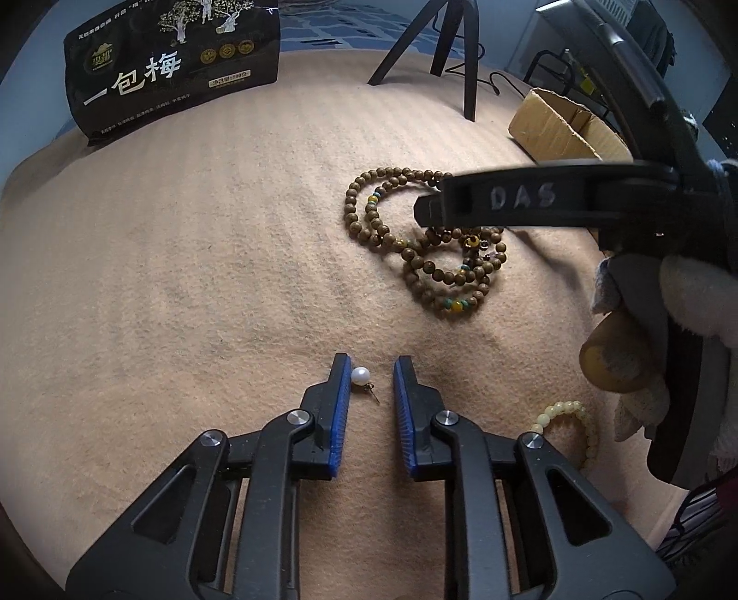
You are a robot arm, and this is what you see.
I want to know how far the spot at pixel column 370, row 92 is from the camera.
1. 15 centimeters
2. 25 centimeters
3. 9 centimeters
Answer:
2. 25 centimeters
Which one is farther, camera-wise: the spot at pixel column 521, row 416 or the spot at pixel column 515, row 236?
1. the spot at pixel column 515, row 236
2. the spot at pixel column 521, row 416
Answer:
1. the spot at pixel column 515, row 236
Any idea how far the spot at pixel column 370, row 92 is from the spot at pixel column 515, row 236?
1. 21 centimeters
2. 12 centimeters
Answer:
1. 21 centimeters
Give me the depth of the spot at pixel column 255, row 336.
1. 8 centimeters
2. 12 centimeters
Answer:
2. 12 centimeters
